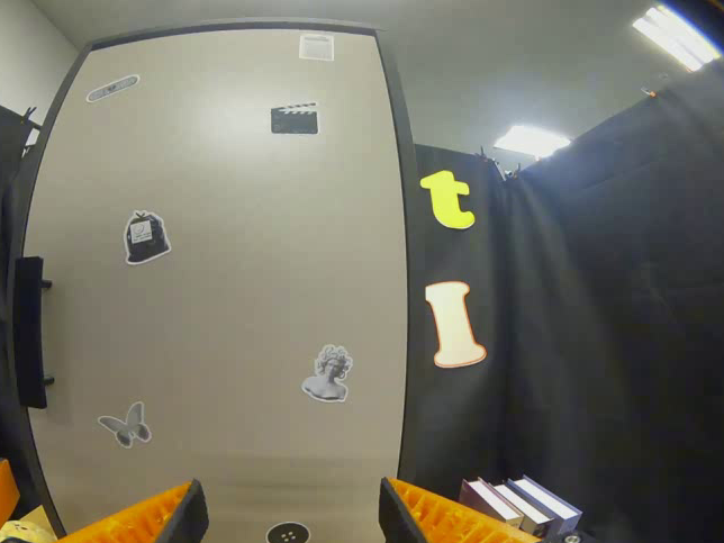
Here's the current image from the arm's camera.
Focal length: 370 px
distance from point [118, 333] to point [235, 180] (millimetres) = 181
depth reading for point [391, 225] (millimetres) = 313
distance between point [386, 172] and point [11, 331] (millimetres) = 375
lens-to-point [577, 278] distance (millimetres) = 812
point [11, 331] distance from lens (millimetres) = 191
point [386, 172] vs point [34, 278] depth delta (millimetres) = 115
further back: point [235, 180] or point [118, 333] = point [235, 180]
